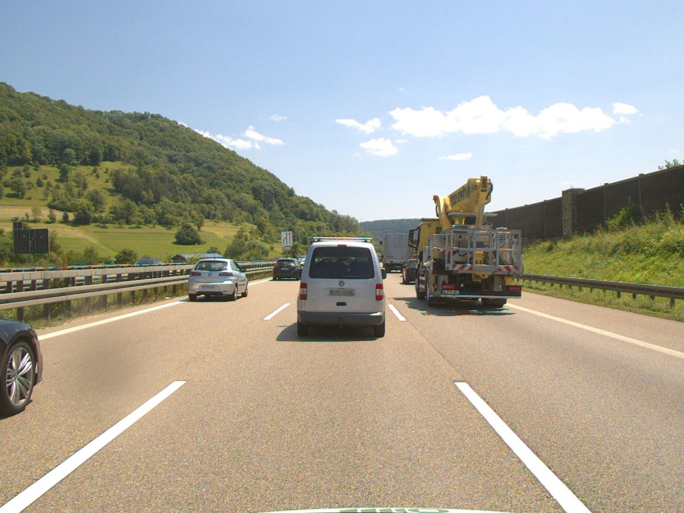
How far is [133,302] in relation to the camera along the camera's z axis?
76.6ft

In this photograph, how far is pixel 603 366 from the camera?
9.84 meters

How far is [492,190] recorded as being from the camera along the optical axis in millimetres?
19802

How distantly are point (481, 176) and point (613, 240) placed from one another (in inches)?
720

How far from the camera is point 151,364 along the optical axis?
32.5 feet

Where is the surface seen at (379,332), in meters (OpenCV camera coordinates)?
(0.72, 1.37, 13.12)

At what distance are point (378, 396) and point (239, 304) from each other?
14.7 metres

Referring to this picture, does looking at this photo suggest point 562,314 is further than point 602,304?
No

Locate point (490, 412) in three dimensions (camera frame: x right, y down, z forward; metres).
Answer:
(1.48, 1.48, 6.82)

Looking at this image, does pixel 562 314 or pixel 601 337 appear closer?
pixel 601 337

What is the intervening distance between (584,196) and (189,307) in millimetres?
32720

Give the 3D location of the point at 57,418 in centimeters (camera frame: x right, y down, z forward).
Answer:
(-273, 148, 672)

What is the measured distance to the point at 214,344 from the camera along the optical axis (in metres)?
12.1

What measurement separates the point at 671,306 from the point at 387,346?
36.7ft

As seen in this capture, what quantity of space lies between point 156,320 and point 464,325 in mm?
7278

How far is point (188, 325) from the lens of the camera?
51.1 feet

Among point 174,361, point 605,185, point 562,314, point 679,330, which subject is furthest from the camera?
point 605,185

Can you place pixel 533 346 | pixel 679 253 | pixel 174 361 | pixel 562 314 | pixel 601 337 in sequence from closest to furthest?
pixel 174 361, pixel 533 346, pixel 601 337, pixel 562 314, pixel 679 253

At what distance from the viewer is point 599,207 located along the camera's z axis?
141 ft

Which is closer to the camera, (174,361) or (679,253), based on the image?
(174,361)

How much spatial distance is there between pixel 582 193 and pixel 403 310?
3015 cm

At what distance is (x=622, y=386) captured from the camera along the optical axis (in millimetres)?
8212

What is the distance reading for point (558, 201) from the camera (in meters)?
51.0
